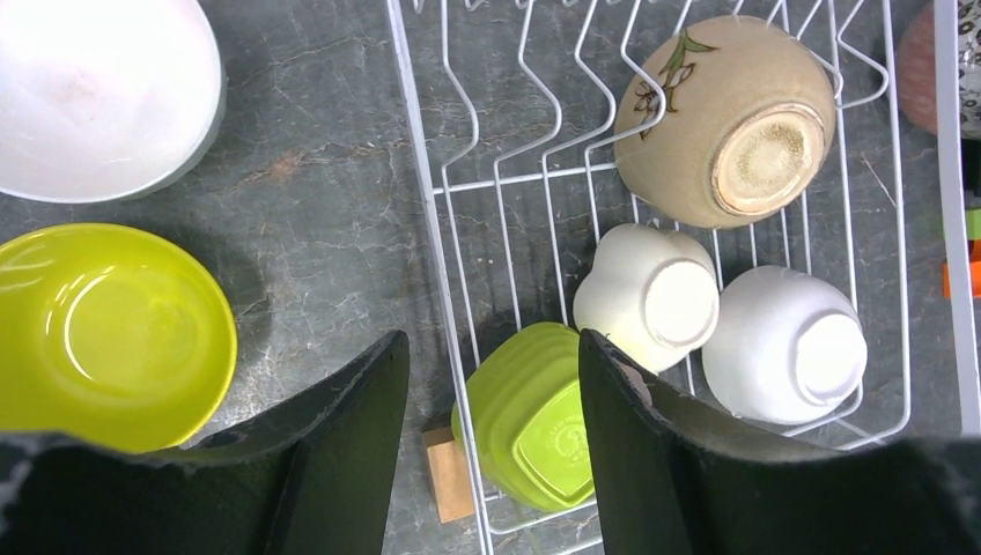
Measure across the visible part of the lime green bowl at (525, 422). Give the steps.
Actual size ~ 9.7 cm
Opposite edges: (520, 332), (537, 509)
Size in pixels = sqrt((537 - 520)**2 + (509 - 332)**2) = 178 px
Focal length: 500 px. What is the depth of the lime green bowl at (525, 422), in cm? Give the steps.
Depth = focal length * actual size / size in pixels = 500 * 9.7 / 178 = 27.2 cm
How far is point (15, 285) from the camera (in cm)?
22.6
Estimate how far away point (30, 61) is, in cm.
23.6
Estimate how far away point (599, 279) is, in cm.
29.8
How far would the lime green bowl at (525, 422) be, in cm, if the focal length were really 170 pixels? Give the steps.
Depth = focal length * actual size / size in pixels = 170 * 9.7 / 178 = 9.3 cm
